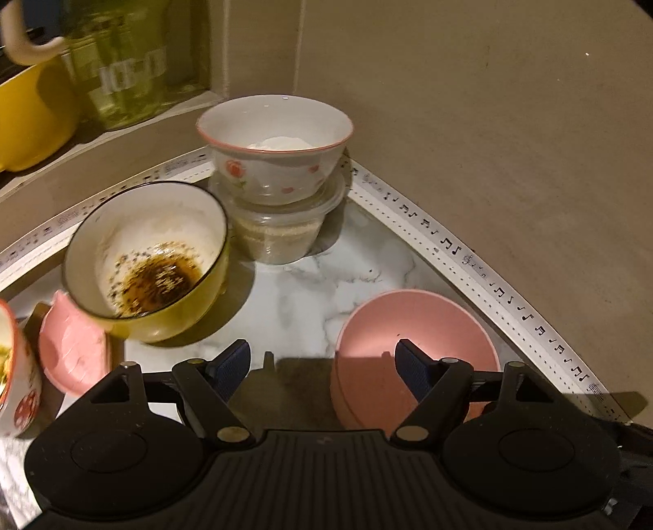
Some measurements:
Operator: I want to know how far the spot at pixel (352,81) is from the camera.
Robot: Looks like 0.217 metres.
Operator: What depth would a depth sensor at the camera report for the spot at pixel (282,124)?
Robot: I'd estimate 0.234 metres.
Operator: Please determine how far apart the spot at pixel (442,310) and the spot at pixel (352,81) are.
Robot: Close to 0.192 metres.
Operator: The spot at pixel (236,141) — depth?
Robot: I'd estimate 0.227 metres.
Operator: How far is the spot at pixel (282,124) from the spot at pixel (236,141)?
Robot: Roughly 0.041 metres in a straight line.
